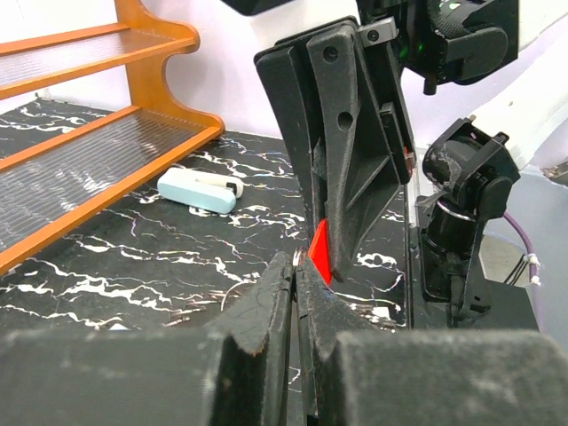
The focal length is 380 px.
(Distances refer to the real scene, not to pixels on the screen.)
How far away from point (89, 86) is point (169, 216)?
16.12 inches

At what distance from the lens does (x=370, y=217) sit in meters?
0.217

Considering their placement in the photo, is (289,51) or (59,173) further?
(59,173)

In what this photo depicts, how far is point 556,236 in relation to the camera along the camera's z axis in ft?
1.659

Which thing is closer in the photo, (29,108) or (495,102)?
(495,102)

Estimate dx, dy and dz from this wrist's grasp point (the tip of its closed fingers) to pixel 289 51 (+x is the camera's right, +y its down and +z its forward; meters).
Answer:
(-0.001, -0.100, 0.045)

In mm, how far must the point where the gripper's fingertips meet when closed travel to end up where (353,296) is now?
265

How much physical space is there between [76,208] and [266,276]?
40.7 cm

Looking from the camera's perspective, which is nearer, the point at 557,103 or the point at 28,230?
the point at 557,103

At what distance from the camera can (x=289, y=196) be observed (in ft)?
1.773

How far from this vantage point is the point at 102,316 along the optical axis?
0.357 meters

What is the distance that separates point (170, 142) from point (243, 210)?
20.7 centimetres

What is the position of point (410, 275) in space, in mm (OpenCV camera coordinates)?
(143, 70, 425)

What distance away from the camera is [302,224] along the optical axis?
0.490 meters

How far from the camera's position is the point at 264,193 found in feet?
1.778

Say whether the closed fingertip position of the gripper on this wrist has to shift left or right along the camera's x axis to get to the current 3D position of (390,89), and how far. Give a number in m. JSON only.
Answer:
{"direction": "right", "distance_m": 0.056}

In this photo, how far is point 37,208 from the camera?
479 mm

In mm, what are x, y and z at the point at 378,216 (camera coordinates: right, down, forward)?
(54, 2, 219)

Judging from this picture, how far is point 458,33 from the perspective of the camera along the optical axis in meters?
0.257

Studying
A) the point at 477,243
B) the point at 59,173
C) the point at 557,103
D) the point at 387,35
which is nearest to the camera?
the point at 387,35

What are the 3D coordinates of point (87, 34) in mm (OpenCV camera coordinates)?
(-285, -259, 566)

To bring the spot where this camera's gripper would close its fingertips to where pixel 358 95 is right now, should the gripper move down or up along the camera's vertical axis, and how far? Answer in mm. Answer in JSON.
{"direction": "up", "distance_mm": 81}

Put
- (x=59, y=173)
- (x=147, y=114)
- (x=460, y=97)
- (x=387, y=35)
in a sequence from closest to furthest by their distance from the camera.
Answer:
(x=387, y=35) → (x=59, y=173) → (x=460, y=97) → (x=147, y=114)

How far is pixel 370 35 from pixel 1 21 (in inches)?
32.10

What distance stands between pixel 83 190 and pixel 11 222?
3.58 inches

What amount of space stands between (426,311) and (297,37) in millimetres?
303

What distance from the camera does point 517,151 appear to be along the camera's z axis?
36.3cm
